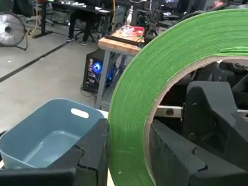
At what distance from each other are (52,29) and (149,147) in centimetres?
496.8

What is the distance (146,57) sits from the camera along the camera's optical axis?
97mm

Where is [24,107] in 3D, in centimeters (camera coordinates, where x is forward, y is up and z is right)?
(209.6, -14.3, -100.2)

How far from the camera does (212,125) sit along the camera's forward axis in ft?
0.49

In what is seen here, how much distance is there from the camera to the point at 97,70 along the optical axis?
2420mm

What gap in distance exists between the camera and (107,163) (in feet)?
0.27

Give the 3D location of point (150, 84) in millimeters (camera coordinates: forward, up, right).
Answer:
(99, 4, 12)

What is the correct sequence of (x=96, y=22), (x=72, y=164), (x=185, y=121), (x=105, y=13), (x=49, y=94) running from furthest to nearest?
1. (x=96, y=22)
2. (x=105, y=13)
3. (x=49, y=94)
4. (x=185, y=121)
5. (x=72, y=164)

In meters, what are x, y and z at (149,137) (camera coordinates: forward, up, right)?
(0.102, -0.021, 0.012)

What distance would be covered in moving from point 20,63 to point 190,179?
330.2 centimetres

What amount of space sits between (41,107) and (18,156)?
5.66 inches

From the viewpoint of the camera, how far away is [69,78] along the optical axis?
2.82 meters

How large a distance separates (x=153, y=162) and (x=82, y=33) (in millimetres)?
4486

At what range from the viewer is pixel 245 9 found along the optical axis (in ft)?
0.31

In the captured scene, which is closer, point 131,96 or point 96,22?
point 131,96

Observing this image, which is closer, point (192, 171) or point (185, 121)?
point (192, 171)

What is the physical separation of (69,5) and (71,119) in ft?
11.13

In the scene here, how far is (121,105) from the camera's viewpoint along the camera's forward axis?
0.329 ft

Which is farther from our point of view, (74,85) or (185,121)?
(74,85)

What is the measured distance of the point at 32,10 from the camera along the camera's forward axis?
15.166 ft

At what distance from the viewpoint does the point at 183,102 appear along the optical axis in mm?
177

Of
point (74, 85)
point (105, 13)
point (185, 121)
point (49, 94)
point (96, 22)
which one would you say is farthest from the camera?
point (96, 22)
